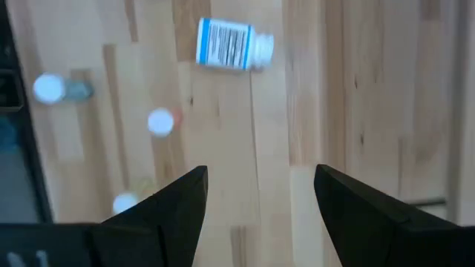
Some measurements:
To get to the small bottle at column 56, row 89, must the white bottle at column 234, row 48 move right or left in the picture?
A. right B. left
B. left
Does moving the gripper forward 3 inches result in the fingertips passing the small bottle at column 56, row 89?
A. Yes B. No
B. No
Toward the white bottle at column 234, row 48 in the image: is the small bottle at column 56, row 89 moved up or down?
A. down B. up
B. up
